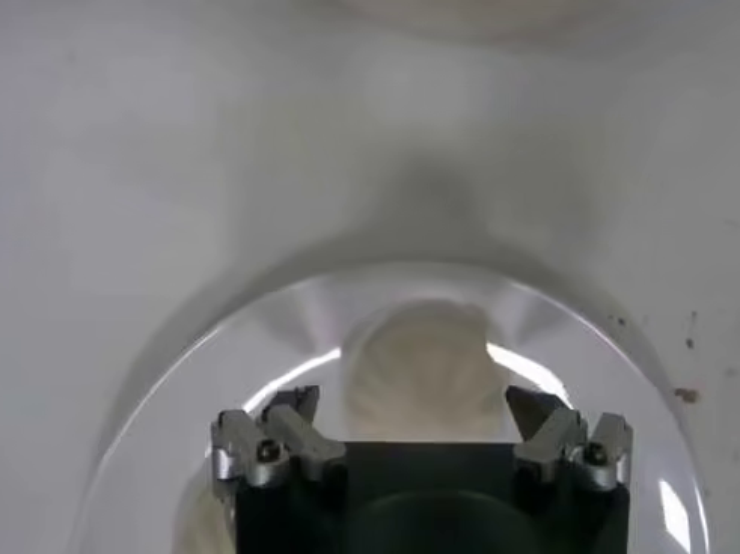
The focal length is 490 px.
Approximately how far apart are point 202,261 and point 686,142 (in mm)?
281

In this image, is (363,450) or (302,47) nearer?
(363,450)

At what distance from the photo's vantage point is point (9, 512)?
0.809ft

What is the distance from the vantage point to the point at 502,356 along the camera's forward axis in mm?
252

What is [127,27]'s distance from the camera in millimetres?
260

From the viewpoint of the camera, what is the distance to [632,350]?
0.27 m

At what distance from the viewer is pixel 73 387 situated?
251 mm

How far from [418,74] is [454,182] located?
63 millimetres

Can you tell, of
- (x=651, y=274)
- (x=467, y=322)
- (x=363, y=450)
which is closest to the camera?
(x=363, y=450)

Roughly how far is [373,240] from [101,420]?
16.5cm

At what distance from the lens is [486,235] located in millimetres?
269

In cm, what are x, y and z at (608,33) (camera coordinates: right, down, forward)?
(13.8, -14.1, 27.8)

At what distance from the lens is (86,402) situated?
0.25 meters

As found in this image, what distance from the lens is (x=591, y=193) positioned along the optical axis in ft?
0.90

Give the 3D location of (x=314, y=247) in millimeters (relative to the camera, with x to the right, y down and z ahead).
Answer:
(-29, -15, 262)

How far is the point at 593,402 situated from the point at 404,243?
0.430 feet

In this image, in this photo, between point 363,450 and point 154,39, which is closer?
point 363,450

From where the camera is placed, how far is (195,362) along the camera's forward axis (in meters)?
0.23

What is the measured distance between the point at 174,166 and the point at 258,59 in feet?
0.24

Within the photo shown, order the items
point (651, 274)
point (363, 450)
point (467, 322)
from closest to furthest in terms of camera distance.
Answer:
point (363, 450), point (467, 322), point (651, 274)

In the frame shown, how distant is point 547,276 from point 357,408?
12.6 centimetres

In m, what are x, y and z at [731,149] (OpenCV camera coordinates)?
(0.214, -0.075, 0.281)
